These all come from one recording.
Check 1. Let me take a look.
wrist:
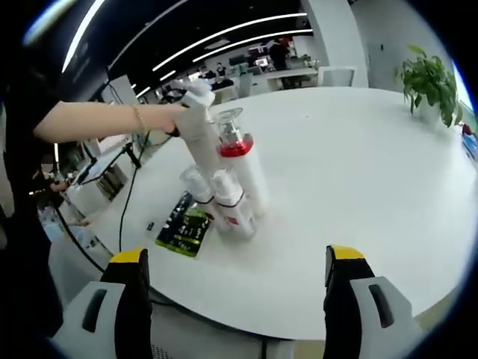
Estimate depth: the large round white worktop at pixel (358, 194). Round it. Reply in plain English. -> Close to 0.2 m.
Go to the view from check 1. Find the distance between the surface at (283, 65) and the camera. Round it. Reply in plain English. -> It's roughly 2.9 m from the lens.
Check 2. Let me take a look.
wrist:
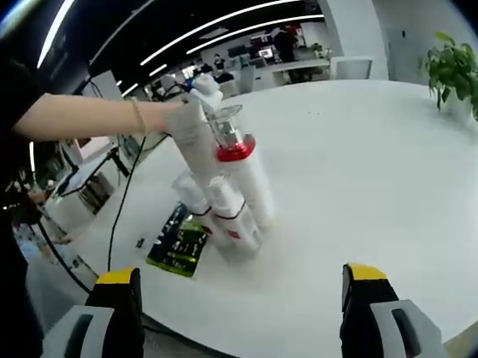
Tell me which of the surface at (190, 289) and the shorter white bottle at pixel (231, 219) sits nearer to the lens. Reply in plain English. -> The shorter white bottle at pixel (231, 219) is closer.
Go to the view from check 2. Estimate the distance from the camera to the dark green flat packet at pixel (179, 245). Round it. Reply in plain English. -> Close to 0.3 m.
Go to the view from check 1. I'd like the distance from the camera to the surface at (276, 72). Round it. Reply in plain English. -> Roughly 2.5 m from the viewpoint.
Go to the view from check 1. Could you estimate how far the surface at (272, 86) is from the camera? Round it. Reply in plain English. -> Depth: 2.3 m.
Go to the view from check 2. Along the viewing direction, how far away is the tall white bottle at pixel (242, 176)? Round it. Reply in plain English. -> Approximately 0.2 m.
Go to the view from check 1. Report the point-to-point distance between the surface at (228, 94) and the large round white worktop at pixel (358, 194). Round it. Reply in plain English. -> About 3.0 m, straight-line.
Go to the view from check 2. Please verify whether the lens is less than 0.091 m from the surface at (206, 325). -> No.
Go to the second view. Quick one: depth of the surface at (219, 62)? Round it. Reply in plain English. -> 4.6 m, roughly.
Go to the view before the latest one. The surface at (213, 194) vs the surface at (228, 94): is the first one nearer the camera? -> Yes.
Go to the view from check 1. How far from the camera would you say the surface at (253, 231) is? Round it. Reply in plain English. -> Depth: 0.2 m.
